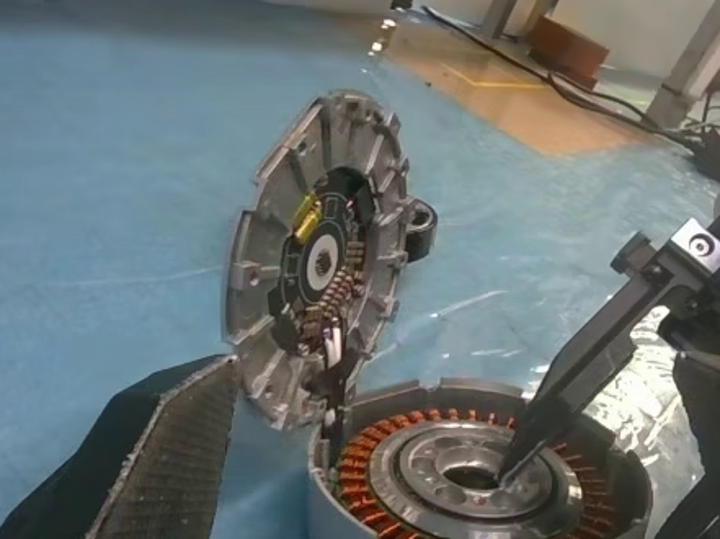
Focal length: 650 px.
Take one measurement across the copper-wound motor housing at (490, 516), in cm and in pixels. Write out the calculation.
True size: about 8.8 cm
Opposite edges: (309, 516), (647, 516)
Size in pixels = 647 - 309 = 338 px
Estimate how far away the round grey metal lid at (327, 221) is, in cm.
16.5
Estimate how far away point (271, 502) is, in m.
0.187
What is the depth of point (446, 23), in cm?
106.0
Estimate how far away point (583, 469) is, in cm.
18.9
